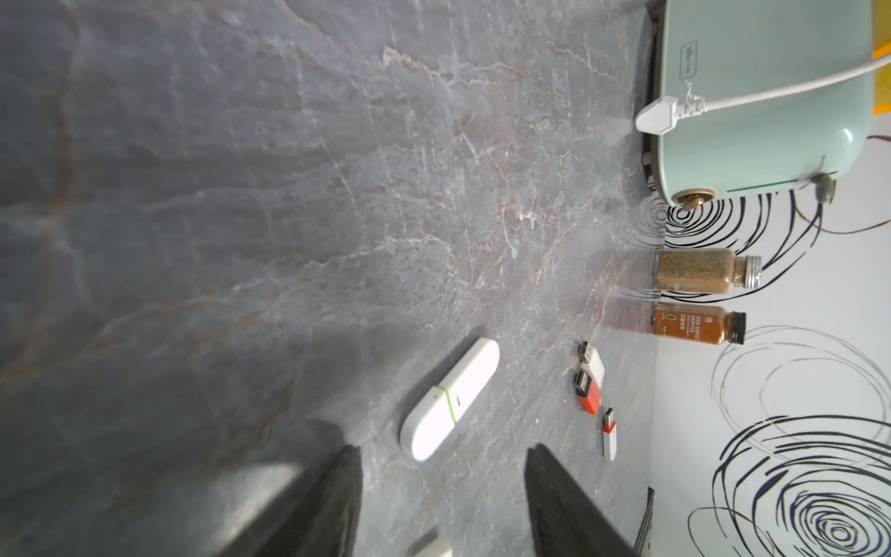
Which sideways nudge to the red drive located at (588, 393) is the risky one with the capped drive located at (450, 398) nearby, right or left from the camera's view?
left
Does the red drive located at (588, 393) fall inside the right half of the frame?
yes
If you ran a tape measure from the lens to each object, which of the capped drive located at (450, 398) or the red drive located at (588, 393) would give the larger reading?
the red drive
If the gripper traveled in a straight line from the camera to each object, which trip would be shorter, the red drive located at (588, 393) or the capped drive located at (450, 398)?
the capped drive
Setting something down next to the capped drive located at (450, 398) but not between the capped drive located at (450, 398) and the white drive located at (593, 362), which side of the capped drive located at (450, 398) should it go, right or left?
left
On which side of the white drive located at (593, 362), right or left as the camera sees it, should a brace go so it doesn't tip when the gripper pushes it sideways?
right
